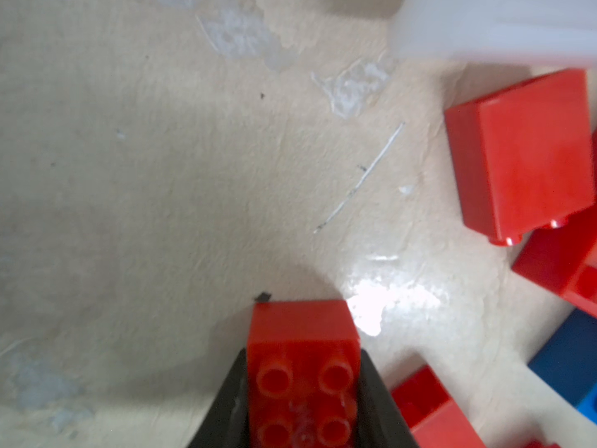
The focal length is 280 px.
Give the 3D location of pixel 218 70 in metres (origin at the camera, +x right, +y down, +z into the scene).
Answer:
(-0.023, -0.041, 0.078)

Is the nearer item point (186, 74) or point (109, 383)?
point (186, 74)

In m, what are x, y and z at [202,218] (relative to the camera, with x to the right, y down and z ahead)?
(-0.030, -0.002, 0.088)

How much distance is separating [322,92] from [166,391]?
0.107 m

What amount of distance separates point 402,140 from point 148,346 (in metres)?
0.105

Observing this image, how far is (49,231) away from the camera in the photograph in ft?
0.280

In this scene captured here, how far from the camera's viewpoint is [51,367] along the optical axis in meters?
0.096

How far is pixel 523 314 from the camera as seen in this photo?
107mm

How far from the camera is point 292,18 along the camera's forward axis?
0.076 metres

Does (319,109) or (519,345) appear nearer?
(319,109)

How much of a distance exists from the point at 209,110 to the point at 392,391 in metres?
0.114

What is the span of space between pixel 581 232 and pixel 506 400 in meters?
0.074

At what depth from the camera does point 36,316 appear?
9.1 cm

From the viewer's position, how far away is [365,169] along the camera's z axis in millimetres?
88

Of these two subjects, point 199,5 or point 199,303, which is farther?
point 199,303

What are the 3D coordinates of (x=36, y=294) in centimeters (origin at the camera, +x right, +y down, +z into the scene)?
(-8.0, 2.0, 9.0)

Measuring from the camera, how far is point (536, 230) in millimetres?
96

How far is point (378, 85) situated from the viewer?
82mm

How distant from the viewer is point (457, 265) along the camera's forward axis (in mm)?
99

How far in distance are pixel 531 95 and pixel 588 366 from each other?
9.2 cm

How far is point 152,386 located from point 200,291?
0.122 feet
